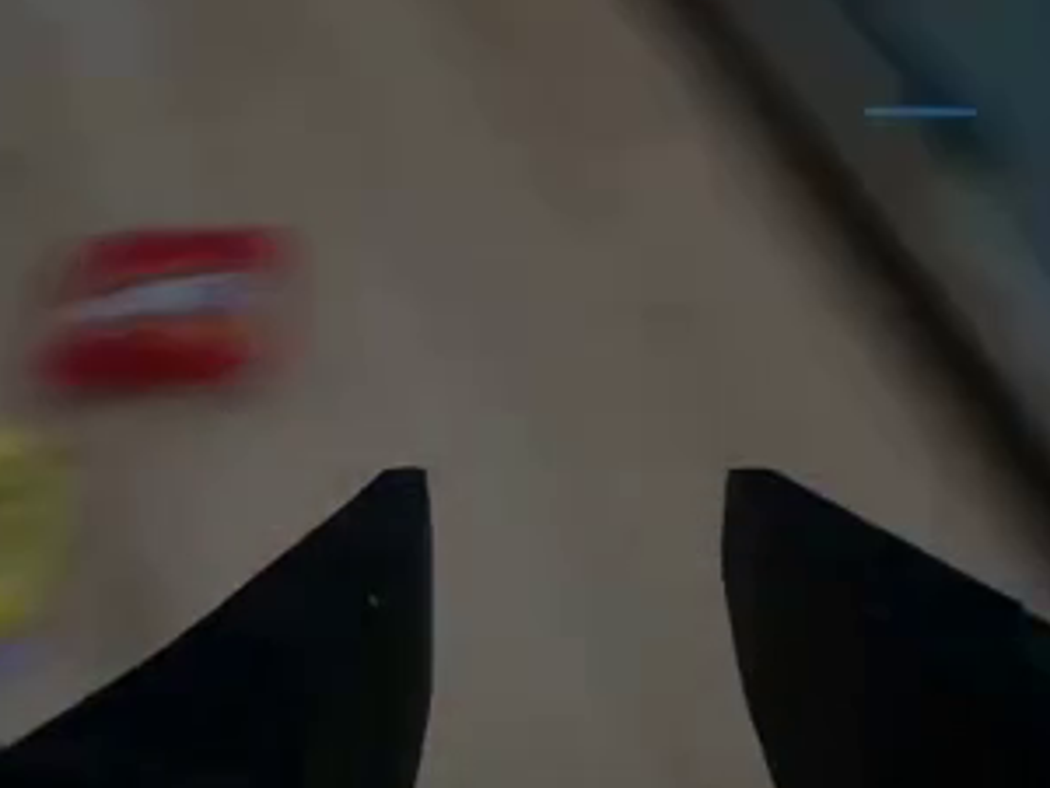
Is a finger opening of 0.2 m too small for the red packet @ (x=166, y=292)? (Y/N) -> N.
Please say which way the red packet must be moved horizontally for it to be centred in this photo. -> Right.
